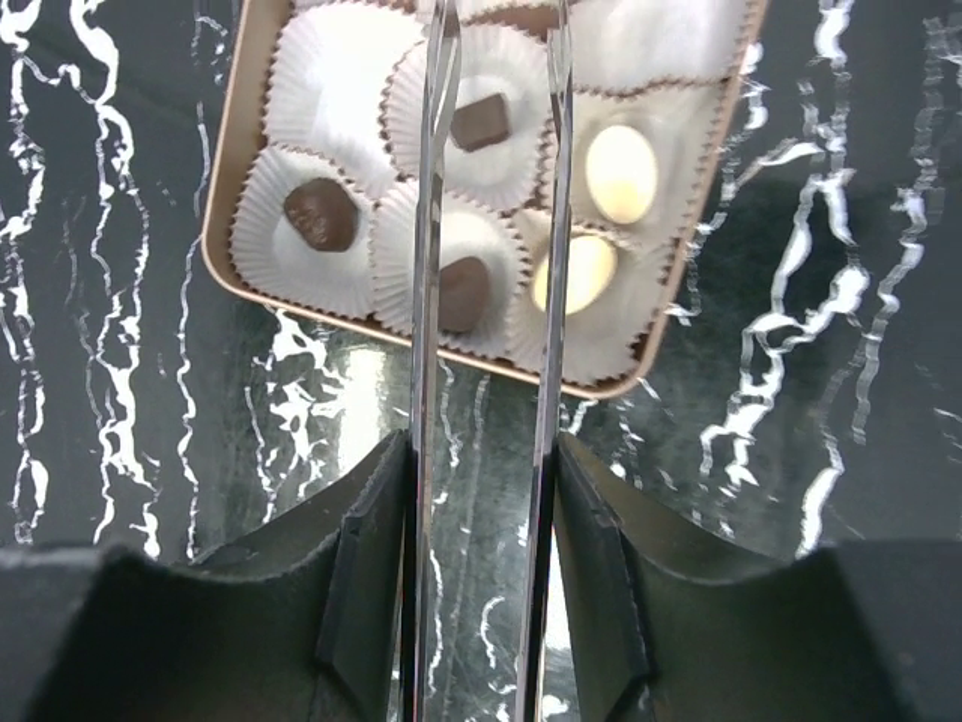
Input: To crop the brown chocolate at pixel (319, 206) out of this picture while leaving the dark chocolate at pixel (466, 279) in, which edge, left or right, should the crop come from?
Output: left
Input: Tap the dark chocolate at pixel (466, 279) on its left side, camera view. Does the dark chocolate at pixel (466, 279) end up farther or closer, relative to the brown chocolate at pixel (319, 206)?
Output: farther
